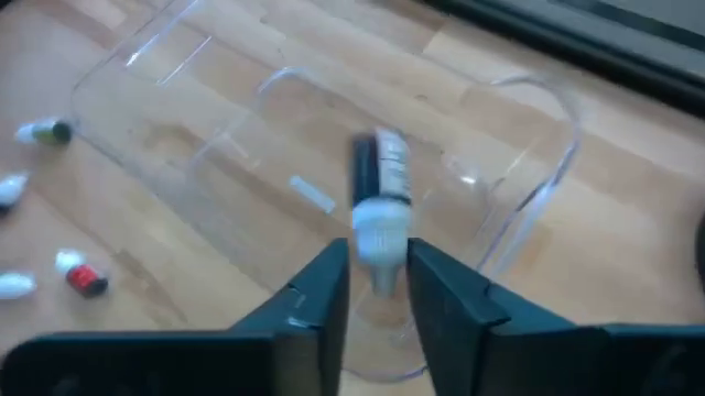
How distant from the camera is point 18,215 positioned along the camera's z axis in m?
0.312

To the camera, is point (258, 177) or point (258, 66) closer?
point (258, 177)

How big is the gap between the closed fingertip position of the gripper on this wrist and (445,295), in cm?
3.7

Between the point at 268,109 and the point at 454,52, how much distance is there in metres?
0.176

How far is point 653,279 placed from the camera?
24.0cm

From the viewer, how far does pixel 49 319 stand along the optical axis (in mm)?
275

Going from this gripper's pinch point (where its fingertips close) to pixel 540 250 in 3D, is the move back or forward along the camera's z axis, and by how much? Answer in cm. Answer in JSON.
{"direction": "forward", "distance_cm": 14.5}

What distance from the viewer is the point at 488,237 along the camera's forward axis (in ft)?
0.860

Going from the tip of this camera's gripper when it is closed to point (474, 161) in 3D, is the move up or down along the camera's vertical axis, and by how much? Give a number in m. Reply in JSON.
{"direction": "up", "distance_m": 0.047}

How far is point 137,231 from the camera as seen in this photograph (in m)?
0.294

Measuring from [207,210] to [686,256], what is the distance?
0.351 m

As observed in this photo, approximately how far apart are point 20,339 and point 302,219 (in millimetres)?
233

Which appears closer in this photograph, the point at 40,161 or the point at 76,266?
the point at 76,266

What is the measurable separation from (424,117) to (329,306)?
259mm

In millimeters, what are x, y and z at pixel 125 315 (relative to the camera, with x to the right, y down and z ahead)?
(-171, 90, 270)

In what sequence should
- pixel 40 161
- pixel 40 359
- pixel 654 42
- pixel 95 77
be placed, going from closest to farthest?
pixel 40 359, pixel 654 42, pixel 40 161, pixel 95 77

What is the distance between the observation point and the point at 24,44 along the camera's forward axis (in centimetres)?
39.0

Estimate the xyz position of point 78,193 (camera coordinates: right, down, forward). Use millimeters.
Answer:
(-239, -3, 313)

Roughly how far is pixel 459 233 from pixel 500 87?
136 mm

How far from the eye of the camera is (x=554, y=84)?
301mm

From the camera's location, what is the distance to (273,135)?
312 millimetres

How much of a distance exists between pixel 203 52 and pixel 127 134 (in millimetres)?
109

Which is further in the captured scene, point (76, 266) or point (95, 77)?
point (95, 77)

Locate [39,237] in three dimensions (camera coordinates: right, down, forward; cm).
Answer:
(-26.4, 3.4, 30.2)

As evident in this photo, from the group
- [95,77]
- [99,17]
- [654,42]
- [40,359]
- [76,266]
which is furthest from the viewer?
[99,17]

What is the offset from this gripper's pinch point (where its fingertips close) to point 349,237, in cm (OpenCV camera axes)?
(-1.1, 1.2, 16.4)

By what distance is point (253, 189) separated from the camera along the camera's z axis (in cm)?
29.6
